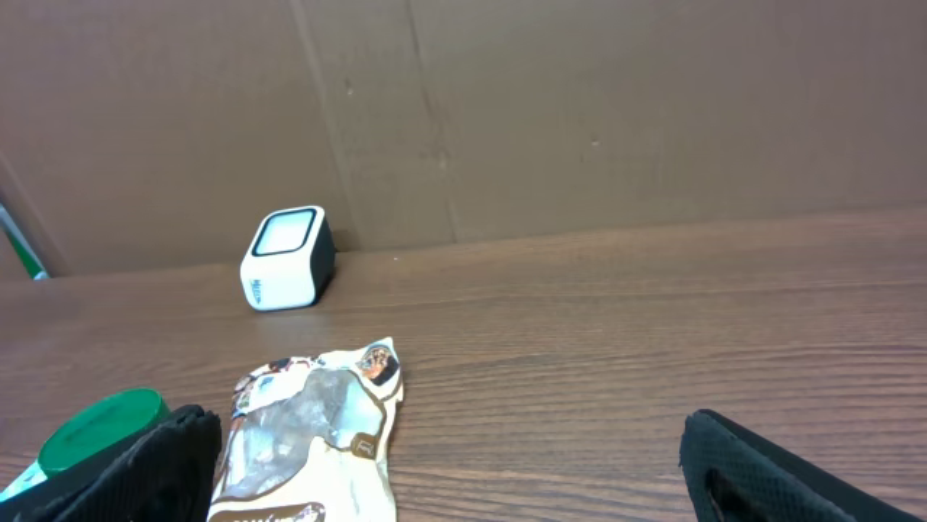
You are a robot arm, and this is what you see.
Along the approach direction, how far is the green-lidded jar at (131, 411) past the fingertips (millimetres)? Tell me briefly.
154 millimetres.
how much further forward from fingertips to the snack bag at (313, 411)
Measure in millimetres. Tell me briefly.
That'd be 197 millimetres.
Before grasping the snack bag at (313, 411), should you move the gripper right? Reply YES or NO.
NO
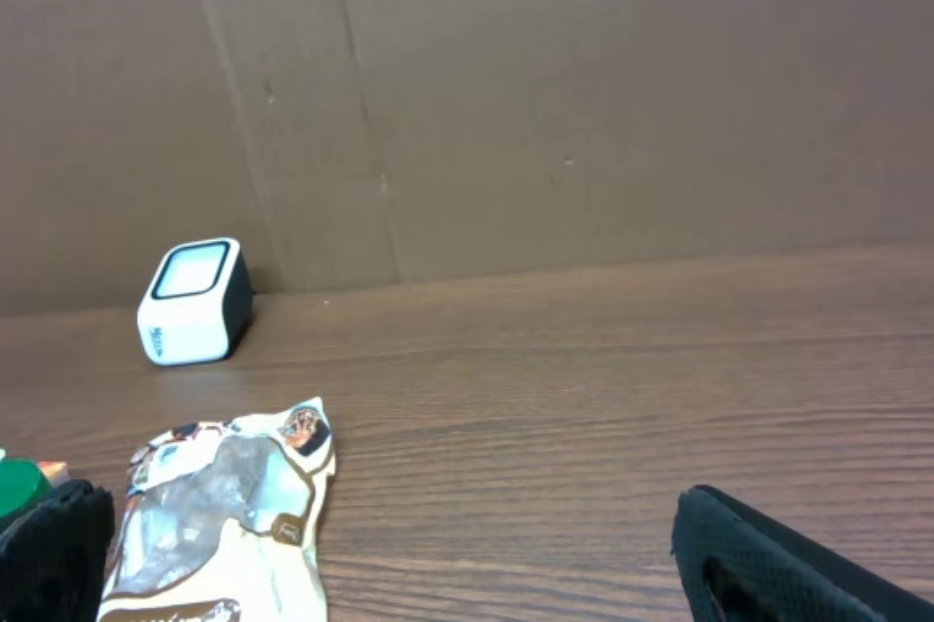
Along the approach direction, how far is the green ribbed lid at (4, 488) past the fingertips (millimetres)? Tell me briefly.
152 millimetres.
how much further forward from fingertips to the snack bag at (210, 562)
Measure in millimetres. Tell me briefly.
That'd be 137 millimetres.
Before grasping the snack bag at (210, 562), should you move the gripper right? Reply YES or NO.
NO
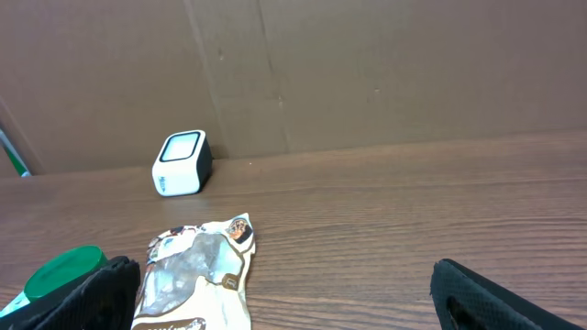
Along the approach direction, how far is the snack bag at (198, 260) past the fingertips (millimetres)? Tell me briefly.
195 millimetres.
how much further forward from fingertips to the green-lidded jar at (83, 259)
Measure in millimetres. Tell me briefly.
That'd be 154 millimetres.
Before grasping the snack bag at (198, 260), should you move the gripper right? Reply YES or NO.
NO
